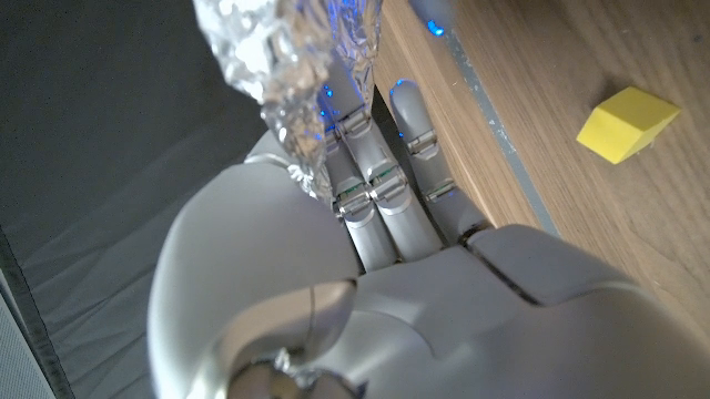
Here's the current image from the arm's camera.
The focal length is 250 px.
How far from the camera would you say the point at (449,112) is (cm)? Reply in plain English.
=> Relative to the camera, the point at (449,112) sits at a depth of 32.4 centimeters.
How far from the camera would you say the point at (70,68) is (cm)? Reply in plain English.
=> Relative to the camera, the point at (70,68) sits at a depth of 52.4 centimeters.
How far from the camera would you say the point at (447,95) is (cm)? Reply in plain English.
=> Relative to the camera, the point at (447,95) sits at a depth of 31.2 centimeters.
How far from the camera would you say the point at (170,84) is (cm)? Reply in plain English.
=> Relative to the camera, the point at (170,84) sits at a depth of 51.4 centimeters.
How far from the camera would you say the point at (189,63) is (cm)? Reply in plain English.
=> Relative to the camera, the point at (189,63) sits at a depth of 51.4 centimeters.
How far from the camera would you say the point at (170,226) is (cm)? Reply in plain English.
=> Relative to the camera, the point at (170,226) sits at a depth of 50.7 centimeters.
